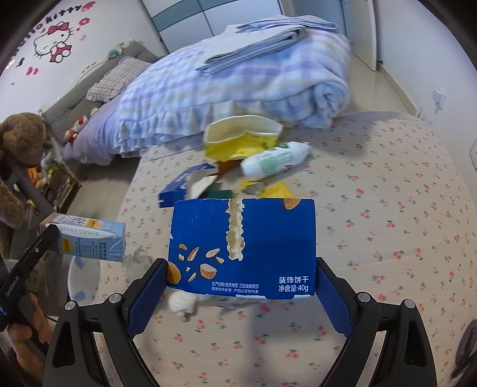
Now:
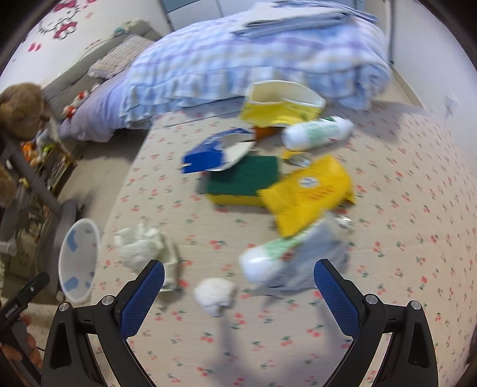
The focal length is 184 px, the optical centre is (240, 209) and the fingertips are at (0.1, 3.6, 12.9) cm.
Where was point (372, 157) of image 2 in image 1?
[330, 177]
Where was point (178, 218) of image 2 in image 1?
[159, 243]
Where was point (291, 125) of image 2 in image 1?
[247, 157]
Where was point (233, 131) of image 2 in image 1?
[200, 167]
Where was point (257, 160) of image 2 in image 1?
[215, 194]
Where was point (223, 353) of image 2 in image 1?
[190, 351]
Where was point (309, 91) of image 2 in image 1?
[265, 120]
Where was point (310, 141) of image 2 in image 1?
[263, 171]
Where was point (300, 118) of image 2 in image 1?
[260, 146]
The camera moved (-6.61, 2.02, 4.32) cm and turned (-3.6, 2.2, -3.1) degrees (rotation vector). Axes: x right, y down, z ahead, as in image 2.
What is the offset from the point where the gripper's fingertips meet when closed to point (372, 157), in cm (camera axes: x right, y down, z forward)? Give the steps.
Same point in image 1: (330, 177)
Lens distortion: too large to triangulate
Depth by eye ≈ 21.8 cm
Right of the camera ≈ 20.0 cm
Down from the camera ≈ -7.8 cm
Offset = (right, down, depth) − fingertips = (20.0, -7.8, 21.8) − (0.1, 3.6, 12.9) = (19.9, -11.4, 8.9) cm
Between the fingers? no
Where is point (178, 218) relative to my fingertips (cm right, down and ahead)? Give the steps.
Same point in image 1: (159, 243)
Lens distortion: too large to triangulate
Depth by eye ≈ 24.0 cm
Right of the camera ≈ -8.4 cm
Down from the camera ≈ 1.2 cm
Offset = (right, down, depth) − fingertips = (-8.4, 1.2, 24.0) − (0.1, 3.6, 12.9) = (-8.5, -2.4, 11.1) cm
Between the fingers? no
